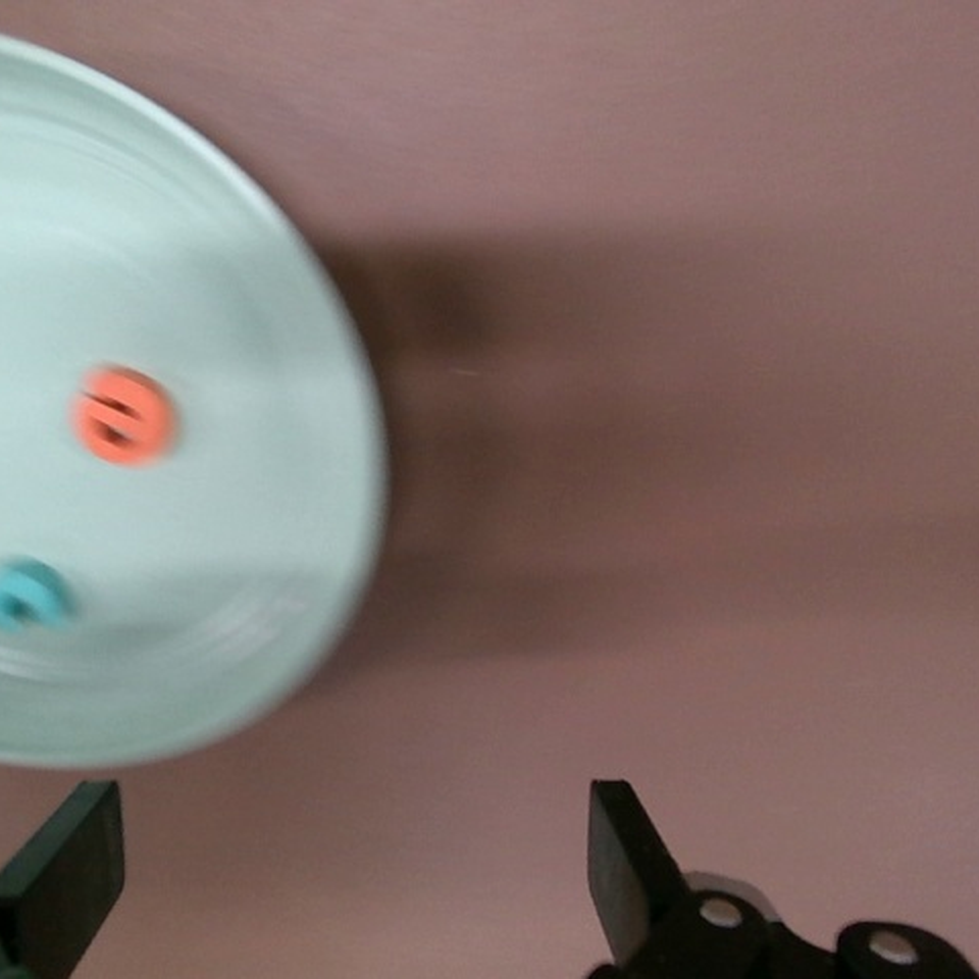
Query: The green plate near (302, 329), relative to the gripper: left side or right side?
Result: left
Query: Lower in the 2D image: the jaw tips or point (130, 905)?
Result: point (130, 905)
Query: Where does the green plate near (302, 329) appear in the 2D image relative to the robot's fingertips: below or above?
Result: above
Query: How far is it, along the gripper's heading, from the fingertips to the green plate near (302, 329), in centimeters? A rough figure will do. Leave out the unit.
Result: 4
